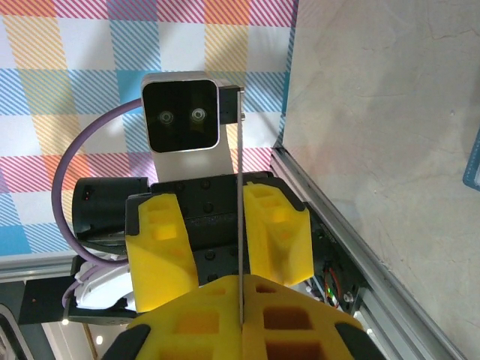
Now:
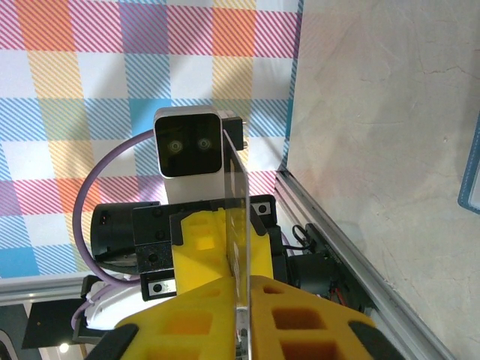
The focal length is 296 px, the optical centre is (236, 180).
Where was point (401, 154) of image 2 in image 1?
[403, 129]
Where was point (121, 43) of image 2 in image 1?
[105, 9]
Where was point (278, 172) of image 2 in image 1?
[274, 148]
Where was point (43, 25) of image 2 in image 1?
out of view
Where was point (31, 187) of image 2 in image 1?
[17, 164]
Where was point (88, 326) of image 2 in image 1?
[78, 306]
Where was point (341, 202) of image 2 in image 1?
[338, 180]
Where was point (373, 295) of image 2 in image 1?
[367, 274]
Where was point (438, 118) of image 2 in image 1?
[446, 89]
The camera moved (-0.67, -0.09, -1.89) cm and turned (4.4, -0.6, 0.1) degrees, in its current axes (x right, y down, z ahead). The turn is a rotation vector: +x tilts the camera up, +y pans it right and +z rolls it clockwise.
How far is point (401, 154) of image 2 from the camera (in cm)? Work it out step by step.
Match in image 1: (403, 129)
Lens distortion: small
Corrected for the turn = (403, 129) rotated by (-4.4, 0.6, -0.1) degrees = (405, 152)
Disparity in x = 405 − 401 = 4 px, too small to triangulate
Depth by eye ≈ 31.0 cm
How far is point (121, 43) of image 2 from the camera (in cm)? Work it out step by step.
Match in image 1: (105, 9)
Lens distortion: small
Corrected for the turn = (105, 9) rotated by (-4.4, 0.6, -0.1) degrees = (114, 39)
Disparity in x = 114 − 121 = -7 px, too small to triangulate
Depth by eye ≈ 56.8 cm
